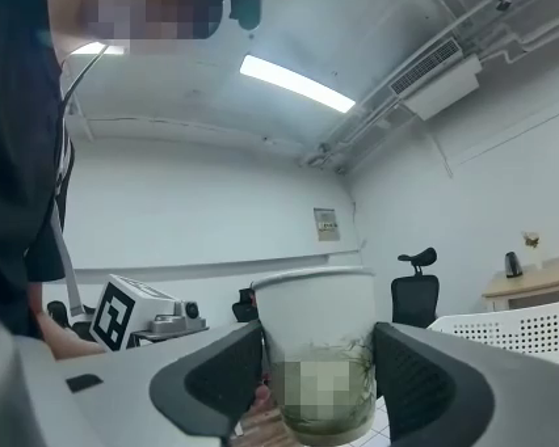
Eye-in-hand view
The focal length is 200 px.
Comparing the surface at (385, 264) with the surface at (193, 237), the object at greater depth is the surface at (385, 264).
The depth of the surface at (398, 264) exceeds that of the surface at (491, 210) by 1.2 meters.
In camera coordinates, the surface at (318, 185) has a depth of 3.4 meters.
